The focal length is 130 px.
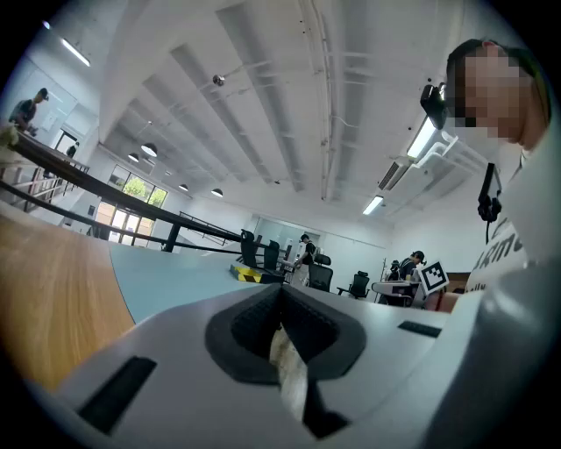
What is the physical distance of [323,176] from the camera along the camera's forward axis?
12.661ft

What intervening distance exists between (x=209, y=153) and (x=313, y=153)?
11.948ft

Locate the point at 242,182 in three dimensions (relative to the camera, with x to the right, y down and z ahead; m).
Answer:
(-1.905, -1.974, 6.379)

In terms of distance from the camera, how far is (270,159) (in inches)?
172.32

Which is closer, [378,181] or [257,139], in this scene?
[378,181]

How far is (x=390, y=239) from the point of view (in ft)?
13.596

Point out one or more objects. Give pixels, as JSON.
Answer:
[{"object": "box", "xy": [249, 274]}]

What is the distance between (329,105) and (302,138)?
1315 mm

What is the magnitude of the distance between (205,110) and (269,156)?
2431 millimetres

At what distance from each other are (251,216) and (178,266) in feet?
17.064

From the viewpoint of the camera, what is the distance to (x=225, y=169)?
17.843 feet

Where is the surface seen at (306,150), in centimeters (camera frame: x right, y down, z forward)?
(71.0, -195.8, 332.7)

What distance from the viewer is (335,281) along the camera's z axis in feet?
14.176

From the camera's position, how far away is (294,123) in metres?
2.619

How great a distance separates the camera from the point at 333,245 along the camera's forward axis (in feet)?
15.558

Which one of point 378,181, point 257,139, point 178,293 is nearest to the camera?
point 178,293

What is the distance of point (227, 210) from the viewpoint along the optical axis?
6.092 metres

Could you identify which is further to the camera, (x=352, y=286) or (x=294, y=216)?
(x=294, y=216)
